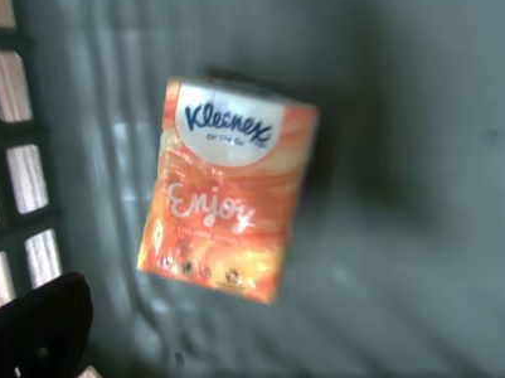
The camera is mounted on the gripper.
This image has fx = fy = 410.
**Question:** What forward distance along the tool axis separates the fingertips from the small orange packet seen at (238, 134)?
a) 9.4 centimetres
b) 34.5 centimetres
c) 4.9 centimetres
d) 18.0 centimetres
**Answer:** c

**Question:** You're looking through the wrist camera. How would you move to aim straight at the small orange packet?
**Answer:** 1.8 centimetres left / 2.0 centimetres up.

